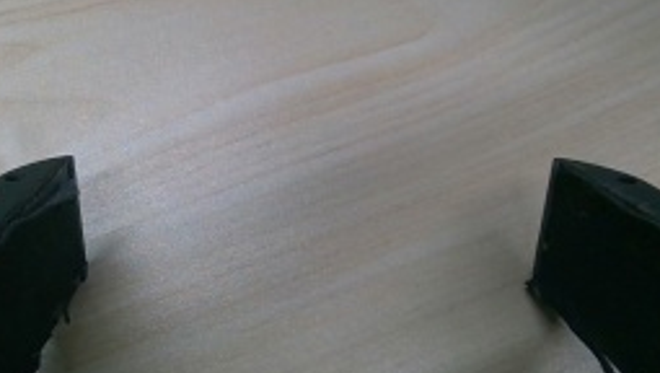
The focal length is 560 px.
Prompt: What's farther from the viewpoint: the point at column 234, row 268 or the table at column 260, row 19? Answer in a sentence.
Response: In this photo, of the point at column 234, row 268 and the table at column 260, row 19, the more distant one is the table at column 260, row 19.

Prompt: what depth is the point at column 389, row 312 at
Answer in a sentence.
Response: Judging by eye, the point at column 389, row 312 is 10.5 cm from the camera.

Prompt: The point at column 627, row 224 and the point at column 97, row 224: which is further from the camera? Answer in a sentence.
Response: Of the point at column 627, row 224 and the point at column 97, row 224, the one farther from the camera is the point at column 97, row 224.

Prompt: Depth of the point at column 200, row 371 from the viewer? Answer in a sentence.
Response: The point at column 200, row 371 has a depth from the camera of 9.7 cm.

Prompt: What's the distance from my viewpoint to the point at column 594, row 195? Answer in a sentence.
Response: In camera coordinates, the point at column 594, row 195 has a depth of 8.2 cm.

